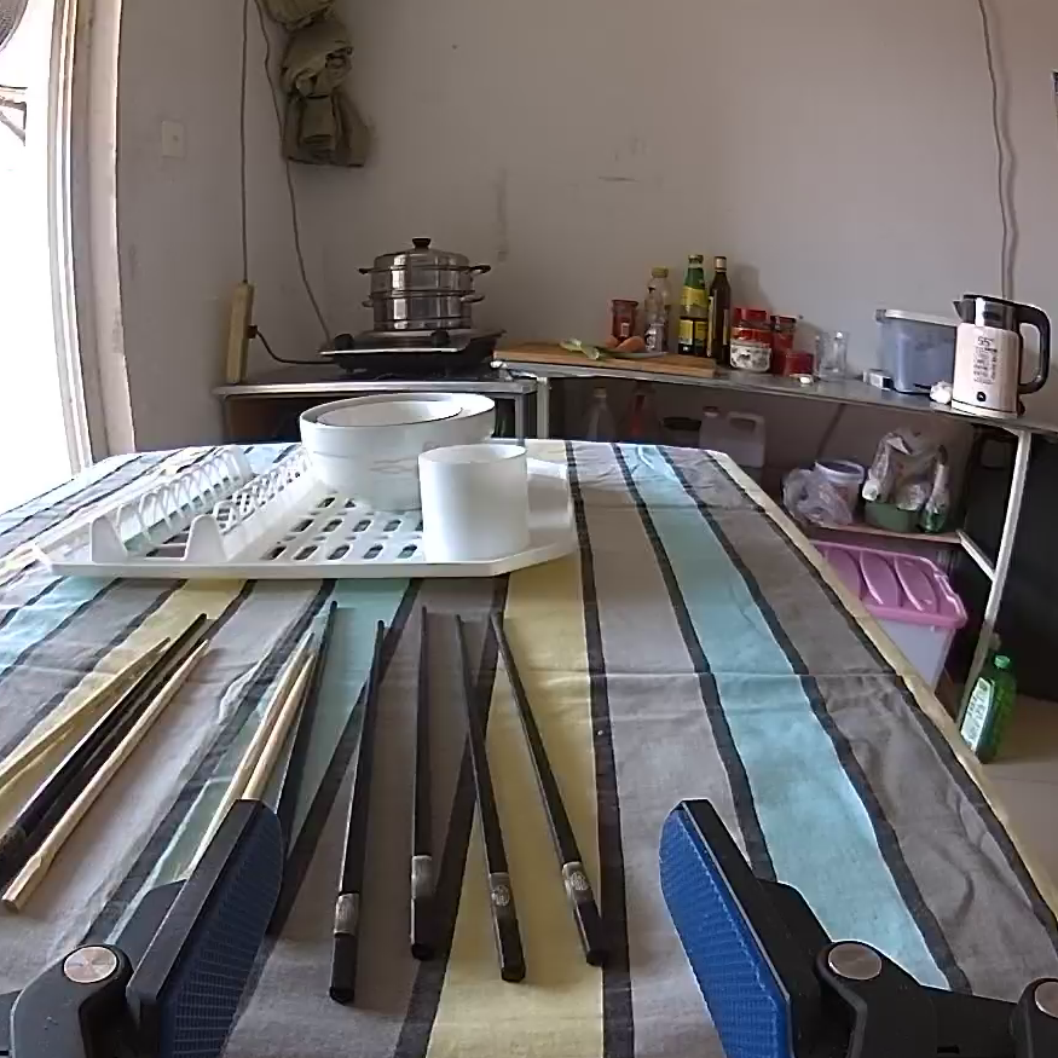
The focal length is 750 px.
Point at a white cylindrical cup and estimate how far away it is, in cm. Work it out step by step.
Pixel: (473, 484)
Edge pixels: (421, 506), (527, 498)
Apparent size = sqrt((527 - 421)^2 + (506 - 498)^2) = 106 px
Real size ≈ 6.4 cm
Depth = focal length * real size / apparent size = 750 * 6.4 / 106 = 45.3 cm
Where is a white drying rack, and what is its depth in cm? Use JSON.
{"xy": [157, 533], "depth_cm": 52.2}
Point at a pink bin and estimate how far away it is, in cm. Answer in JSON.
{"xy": [903, 588], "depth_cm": 138.5}
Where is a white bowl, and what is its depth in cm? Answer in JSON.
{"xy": [365, 440], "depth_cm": 51.4}
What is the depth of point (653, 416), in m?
1.671
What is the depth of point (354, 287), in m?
1.863
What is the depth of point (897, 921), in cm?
19.4
